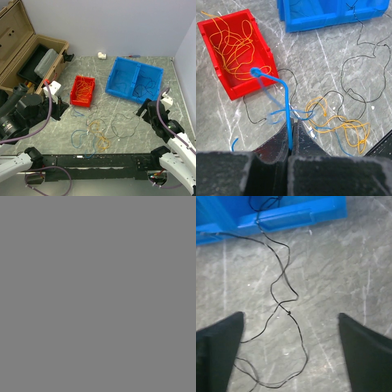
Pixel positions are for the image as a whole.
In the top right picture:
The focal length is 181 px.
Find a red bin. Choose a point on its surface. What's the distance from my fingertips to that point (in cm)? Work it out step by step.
Where the fingertips would meet: at (295, 122), depth: about 14.9 cm
Red bin: at (211, 50), depth: about 37.5 cm
Forward = object depth - fingertip depth = 37.5 - 14.9 = 22.6 cm
Right of the fingertips: about -18.5 cm
Down from the fingertips: about -12.4 cm
Distance = sqrt(forward^2 + right^2 + down^2) = sqrt(22.6^2 + (-18.5)^2 + (-12.4)^2) = 31.7 cm
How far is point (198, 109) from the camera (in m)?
0.412
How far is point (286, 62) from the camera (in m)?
0.479
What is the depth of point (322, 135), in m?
0.433
